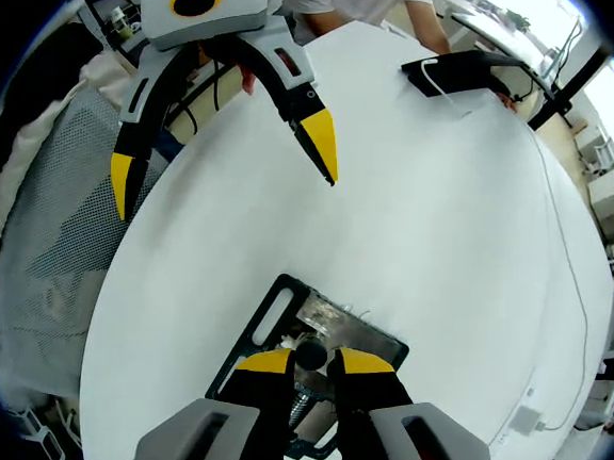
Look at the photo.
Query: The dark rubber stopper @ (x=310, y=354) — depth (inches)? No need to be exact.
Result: Estimated at 4 in.
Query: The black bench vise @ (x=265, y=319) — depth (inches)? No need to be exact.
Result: Estimated at 7 in.
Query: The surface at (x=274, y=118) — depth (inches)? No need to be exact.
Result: Estimated at 9 in.
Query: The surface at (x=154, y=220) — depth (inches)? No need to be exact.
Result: Estimated at 8 in.
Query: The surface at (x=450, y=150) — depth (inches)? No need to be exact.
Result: Estimated at 9 in.
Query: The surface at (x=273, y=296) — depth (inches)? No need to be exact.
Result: Estimated at 7 in.
